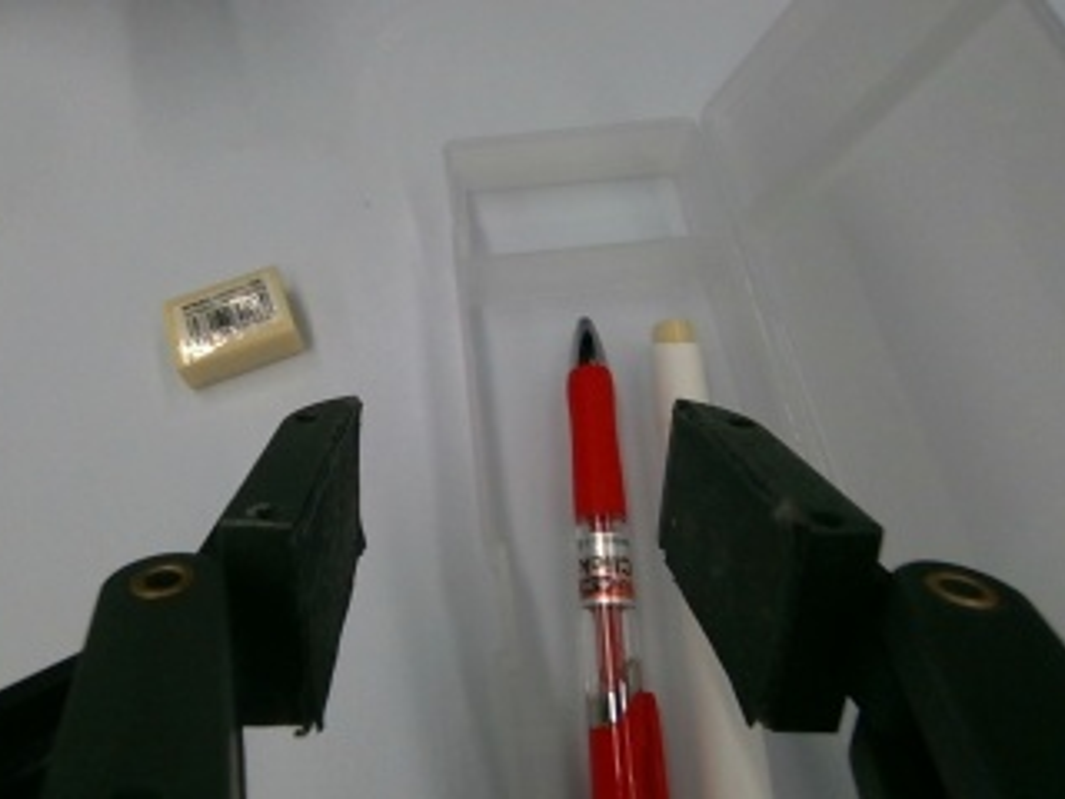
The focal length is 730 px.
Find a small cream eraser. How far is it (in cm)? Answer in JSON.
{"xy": [227, 324], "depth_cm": 18.9}
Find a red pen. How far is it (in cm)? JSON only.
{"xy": [627, 767], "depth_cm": 13.8}
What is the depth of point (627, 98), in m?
0.236
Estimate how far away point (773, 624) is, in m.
0.073
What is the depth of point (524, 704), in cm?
15.4
